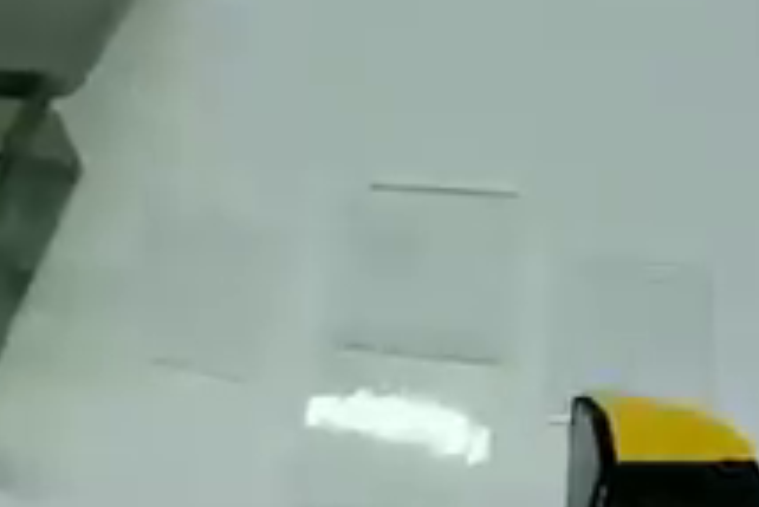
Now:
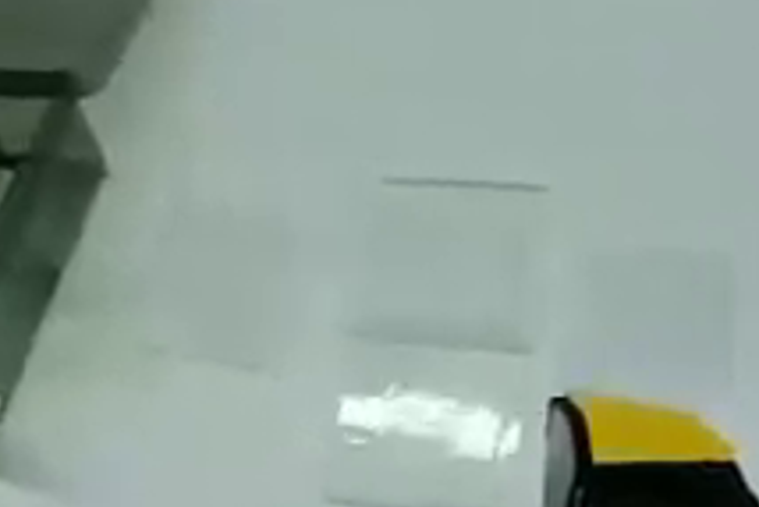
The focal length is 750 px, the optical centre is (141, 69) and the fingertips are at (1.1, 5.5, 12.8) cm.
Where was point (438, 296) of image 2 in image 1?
[414, 300]
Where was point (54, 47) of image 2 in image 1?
[32, 48]
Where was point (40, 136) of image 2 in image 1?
[12, 136]
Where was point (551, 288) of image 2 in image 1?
[528, 294]
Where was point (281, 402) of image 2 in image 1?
[253, 404]
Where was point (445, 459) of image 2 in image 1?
[418, 465]
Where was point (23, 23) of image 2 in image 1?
[2, 23]
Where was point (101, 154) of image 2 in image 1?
[74, 155]
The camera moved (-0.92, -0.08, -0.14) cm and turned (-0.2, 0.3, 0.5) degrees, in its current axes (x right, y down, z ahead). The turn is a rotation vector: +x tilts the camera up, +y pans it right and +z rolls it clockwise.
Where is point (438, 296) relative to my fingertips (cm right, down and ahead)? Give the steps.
Same point in image 1: (414, 300)
Lens distortion: too large to triangulate
Depth by eye ~ 20.4 cm
Right of the camera ~ 8.9 cm
Down from the camera ~ 6.8 cm
From the fingertips = (right, down, depth) - fingertips = (8.9, 6.8, 20.4) - (1.1, 5.5, 12.8) = (7.8, 1.3, 7.6) cm
Would closing now pinch that exact spot? no
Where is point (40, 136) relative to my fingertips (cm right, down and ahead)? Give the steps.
Same point in image 1: (12, 136)
Lens distortion: small
With the camera's turn undone = (12, 136) rotated by (0.2, -0.3, -0.5) degrees = (9, 135)
Disparity in x = 9 - 40 = -31 px
Pixels from centre = 9 - 141 = -132 px
Depth = (focal length * move right - pixels from centre * move ahead) / disparity = (750 * (-0.92) - (-132) * (-0.14)) / (-31) = (-690 - 18.48) / (-31) = -708.48 / (-31) = 22.9 cm
Right of the camera = (x - centre x) * depth / focal length = (40 - 141) * 22.9 / 750 = -3.1 cm
Down from the camera = (y - centre y) * depth / focal length = (136 - 69) * 22.9 / 750 = 2.0 cm
From the fingertips = (right, down, depth) - fingertips = (-3.1, 2.0, 22.9) - (1.1, 5.5, 12.8) = (-4.2, -3.5, 10.1) cm
Would closing now pinch that exact spot? no
